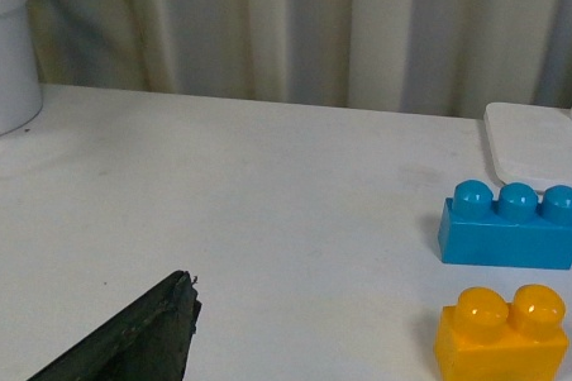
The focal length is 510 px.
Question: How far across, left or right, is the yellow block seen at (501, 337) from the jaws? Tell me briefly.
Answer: Maybe 0.070m right.

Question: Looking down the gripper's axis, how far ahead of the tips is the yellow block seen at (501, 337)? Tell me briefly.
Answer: 0.115m.

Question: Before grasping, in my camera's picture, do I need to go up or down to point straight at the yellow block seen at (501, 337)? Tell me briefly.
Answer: Shift down.

